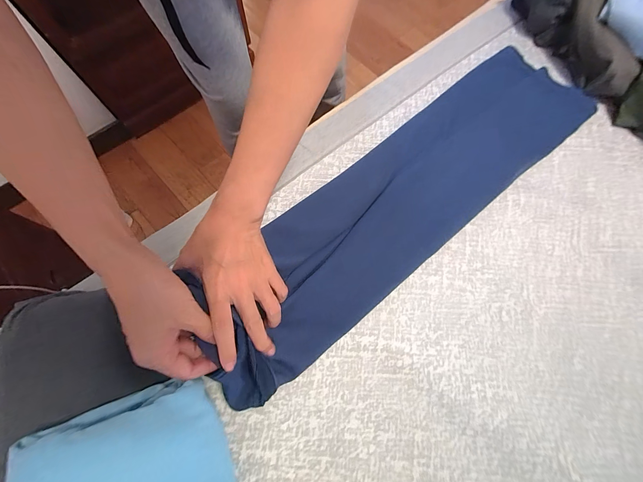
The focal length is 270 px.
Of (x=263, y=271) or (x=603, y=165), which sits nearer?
(x=263, y=271)

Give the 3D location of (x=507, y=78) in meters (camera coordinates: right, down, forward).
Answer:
(0.343, -0.299, 0.503)

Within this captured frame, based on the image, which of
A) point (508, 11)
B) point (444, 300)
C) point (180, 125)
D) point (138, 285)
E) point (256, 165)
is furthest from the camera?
point (180, 125)

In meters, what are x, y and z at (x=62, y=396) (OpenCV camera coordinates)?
(-0.252, 0.151, 0.265)

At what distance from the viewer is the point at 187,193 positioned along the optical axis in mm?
1013

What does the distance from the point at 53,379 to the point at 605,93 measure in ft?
2.85

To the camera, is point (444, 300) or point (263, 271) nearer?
point (263, 271)

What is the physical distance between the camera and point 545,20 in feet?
1.68

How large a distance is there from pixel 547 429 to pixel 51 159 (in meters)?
0.56

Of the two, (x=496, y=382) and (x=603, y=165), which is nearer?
(x=496, y=382)

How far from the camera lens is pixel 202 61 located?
1.502 feet

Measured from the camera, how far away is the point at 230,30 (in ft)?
1.58

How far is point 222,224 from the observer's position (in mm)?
283

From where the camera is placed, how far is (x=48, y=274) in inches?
26.69

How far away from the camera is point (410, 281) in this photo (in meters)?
0.38

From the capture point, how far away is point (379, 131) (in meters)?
0.46

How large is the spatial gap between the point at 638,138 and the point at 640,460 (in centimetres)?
48.2

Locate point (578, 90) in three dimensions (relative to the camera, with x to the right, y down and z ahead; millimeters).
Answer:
(462, -270, 491)

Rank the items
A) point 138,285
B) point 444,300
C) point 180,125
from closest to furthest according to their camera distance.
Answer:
point 138,285, point 444,300, point 180,125

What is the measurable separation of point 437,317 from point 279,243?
23.1cm

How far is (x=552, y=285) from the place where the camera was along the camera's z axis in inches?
14.94

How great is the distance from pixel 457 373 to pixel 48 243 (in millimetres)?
1009

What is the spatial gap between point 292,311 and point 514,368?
28.5cm
